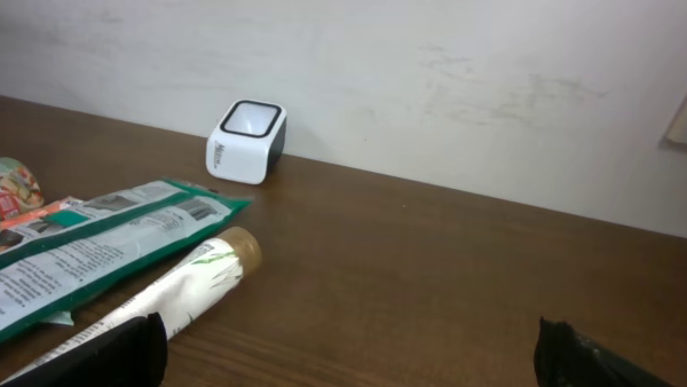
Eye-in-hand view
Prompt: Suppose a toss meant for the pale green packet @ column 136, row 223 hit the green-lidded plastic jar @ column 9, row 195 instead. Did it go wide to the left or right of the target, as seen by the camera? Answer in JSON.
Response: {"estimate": "left"}

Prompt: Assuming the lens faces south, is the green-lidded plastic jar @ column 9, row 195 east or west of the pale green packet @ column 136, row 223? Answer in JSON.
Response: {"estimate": "east"}

